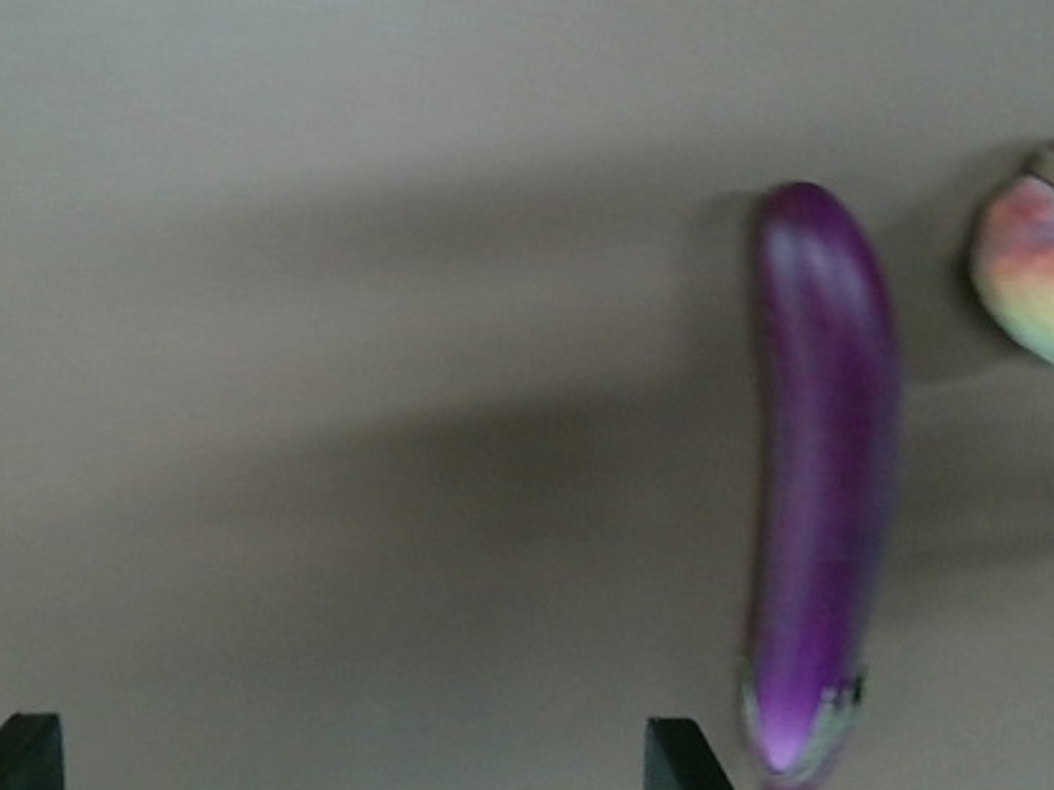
<question>To grasp the glossy purple eggplant, what opening width is needed? Roughly is fine. Use a full sentence.</question>
<answer>Side to side, the width of the glossy purple eggplant is about 4 cm.</answer>
<question>Quick one: depth of the glossy purple eggplant? Roughly is fine. Use a full sentence.</question>
<answer>Seen from the camera, the glossy purple eggplant lies at a depth of 32 cm.</answer>
